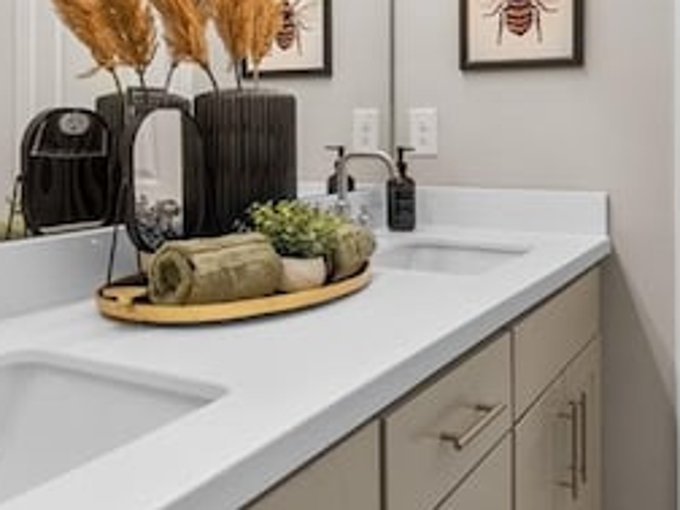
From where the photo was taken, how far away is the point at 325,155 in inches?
77.6

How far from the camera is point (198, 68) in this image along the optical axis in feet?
4.81

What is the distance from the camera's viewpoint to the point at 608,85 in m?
1.92

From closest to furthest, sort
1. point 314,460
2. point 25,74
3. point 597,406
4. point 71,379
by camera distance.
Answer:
point 314,460 < point 71,379 < point 25,74 < point 597,406

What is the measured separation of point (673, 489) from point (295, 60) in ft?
4.04

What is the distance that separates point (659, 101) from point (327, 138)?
28.3 inches

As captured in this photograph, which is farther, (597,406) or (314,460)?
(597,406)

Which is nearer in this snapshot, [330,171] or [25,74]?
[25,74]

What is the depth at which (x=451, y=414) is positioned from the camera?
1.12 meters

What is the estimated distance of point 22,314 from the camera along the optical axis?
3.94 ft

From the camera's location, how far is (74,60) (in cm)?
121

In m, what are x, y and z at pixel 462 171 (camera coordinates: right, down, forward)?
(0.29, -0.21, 2.11)

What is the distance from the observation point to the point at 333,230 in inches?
53.2

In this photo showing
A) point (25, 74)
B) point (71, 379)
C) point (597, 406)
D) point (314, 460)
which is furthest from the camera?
point (597, 406)

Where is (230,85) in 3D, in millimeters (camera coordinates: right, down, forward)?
(-197, -305, 1517)

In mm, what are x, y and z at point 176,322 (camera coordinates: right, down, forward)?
(-211, 83, 1126)

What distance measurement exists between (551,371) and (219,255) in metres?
0.70

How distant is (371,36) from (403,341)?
3.92ft

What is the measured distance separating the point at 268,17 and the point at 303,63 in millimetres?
415

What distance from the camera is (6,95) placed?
44.9 inches

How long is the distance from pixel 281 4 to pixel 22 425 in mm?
980

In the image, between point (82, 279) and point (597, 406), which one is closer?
point (82, 279)

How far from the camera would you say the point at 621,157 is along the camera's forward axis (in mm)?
1931
